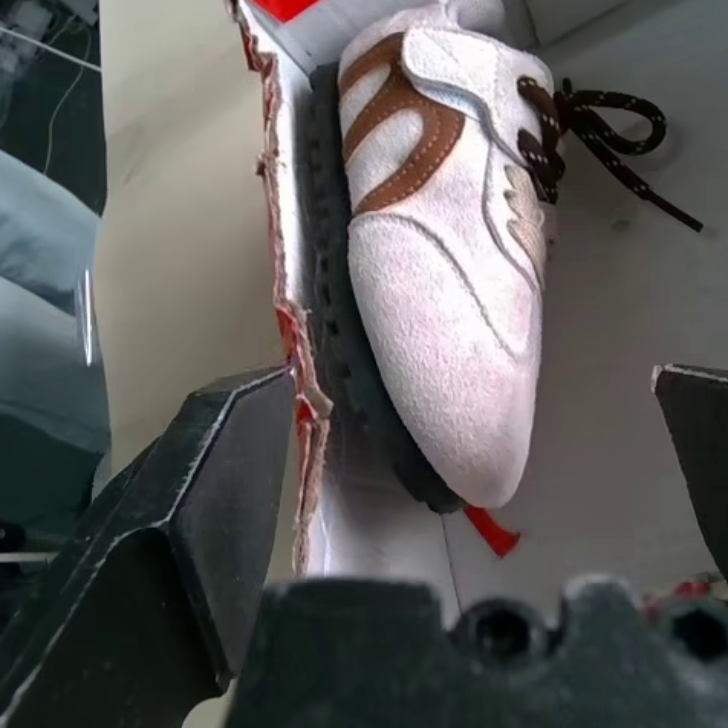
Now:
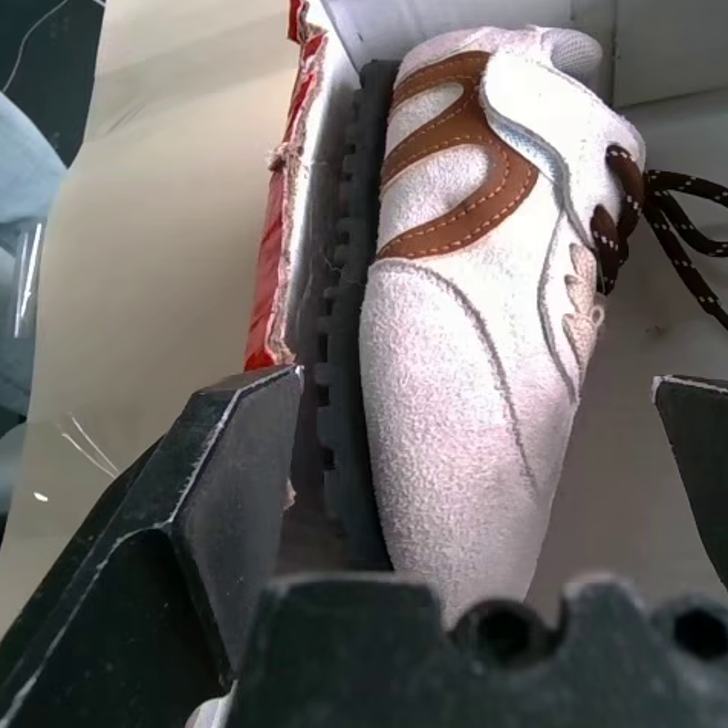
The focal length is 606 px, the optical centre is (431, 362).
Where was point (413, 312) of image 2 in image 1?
[386, 247]
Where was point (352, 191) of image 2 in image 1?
[324, 176]
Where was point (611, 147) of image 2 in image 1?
[519, 80]
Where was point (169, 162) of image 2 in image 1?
[179, 199]
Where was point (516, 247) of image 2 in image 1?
[458, 179]
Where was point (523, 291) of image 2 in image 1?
[470, 211]
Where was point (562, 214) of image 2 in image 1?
[491, 144]
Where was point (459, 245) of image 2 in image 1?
[413, 190]
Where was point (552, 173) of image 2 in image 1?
[476, 113]
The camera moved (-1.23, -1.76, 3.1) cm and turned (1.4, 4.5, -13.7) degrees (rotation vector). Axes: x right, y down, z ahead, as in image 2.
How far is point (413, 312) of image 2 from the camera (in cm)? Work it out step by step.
Match in image 1: (386, 247)
Lens distortion: small
Without the rotation = (386, 247) rotated by (-1.4, -4.5, 13.7) degrees = (365, 248)
Shift in y = 248 - 312 = -64 px
Pixels from centre = 248 - 362 = -114 px
Depth = (focal length * move down - pixels from centre * move ahead) / shift = (606 * (-1.76) - (-114) * 3.1) / (-64) = (-1066.56 - (-353.4)) / (-64) = -713.16 / (-64) = 11.1 cm
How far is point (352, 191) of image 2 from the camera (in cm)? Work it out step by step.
Match in image 1: (324, 176)
Lens distortion: small
Without the rotation = (324, 176) rotated by (-1.4, -4.5, 13.7) degrees = (322, 164)
Shift in x = 322 - 352 = -30 px
Pixels from centre = 322 - 431 = -109 px
Depth = (focal length * move right - pixels from centre * move ahead) / shift = (606 * (-1.23) - (-109) * 3.1) / (-30) = (-745.38 - (-337.9)) / (-30) = -407.48 / (-30) = 13.6 cm
